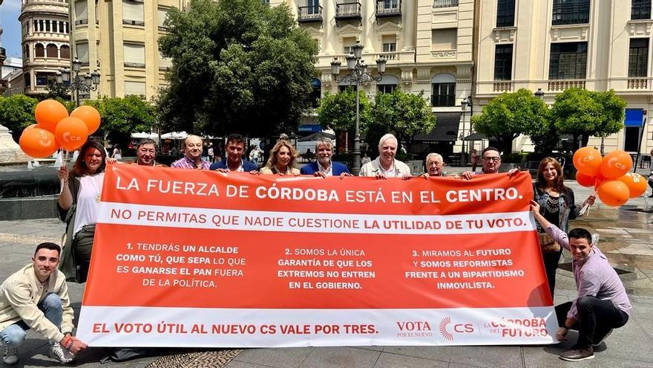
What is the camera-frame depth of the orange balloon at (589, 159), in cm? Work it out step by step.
Opposite edges: (588, 146), (588, 175)
Physical size across the line of sight: about 29.4 cm
Apparent size = 175 - 146 = 29 px
Focal length: about 460 px
Distance = focal length * physical size / apparent size = 460 * 29.4 / 29 = 466.3 cm
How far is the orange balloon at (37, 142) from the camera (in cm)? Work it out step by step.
Opposite edges: (18, 143), (56, 143)
Physical size across the line of sight: about 35.1 cm
Apparent size = 56 - 18 = 38 px
Distance = focal length * physical size / apparent size = 460 * 35.1 / 38 = 424.9 cm
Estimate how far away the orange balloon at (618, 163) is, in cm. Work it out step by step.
Opposite edges: (600, 165), (632, 165)
Physical size across the line of sight: about 31.5 cm
Apparent size = 632 - 600 = 32 px
Distance = focal length * physical size / apparent size = 460 * 31.5 / 32 = 452.8 cm
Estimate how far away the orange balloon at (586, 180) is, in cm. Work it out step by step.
Opposite edges: (575, 177), (594, 184)
Physical size across the line of sight: about 21.8 cm
Apparent size = sqrt((594 - 575)^2 + (184 - 177)^2) = 20 px
Distance = focal length * physical size / apparent size = 460 * 21.8 / 20 = 501.4 cm
